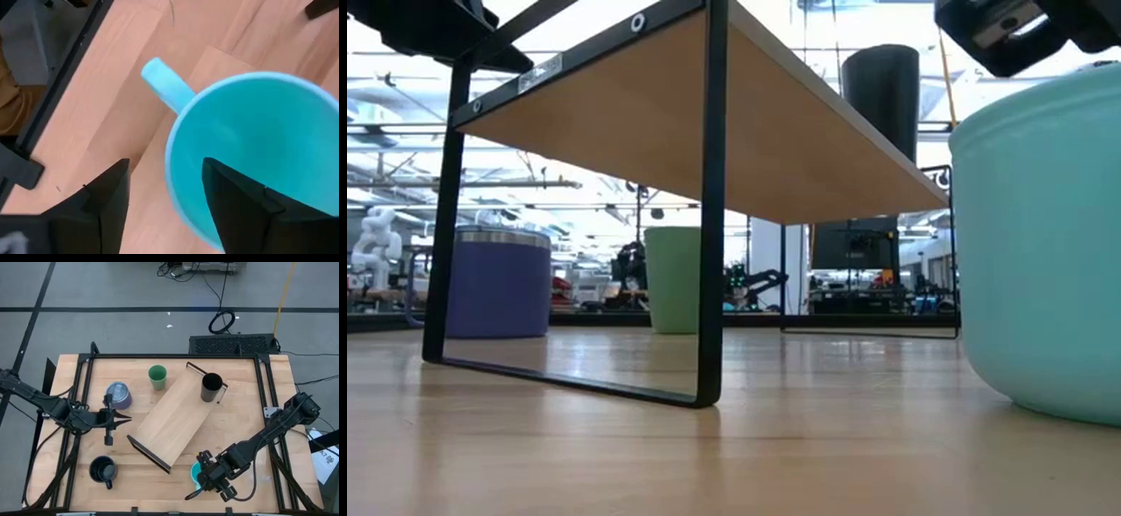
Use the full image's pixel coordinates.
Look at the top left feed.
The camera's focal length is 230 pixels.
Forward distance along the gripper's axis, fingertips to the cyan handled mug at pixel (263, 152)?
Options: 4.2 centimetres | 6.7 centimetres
4.2 centimetres
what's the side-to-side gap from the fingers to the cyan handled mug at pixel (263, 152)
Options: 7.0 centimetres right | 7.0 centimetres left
7.0 centimetres right
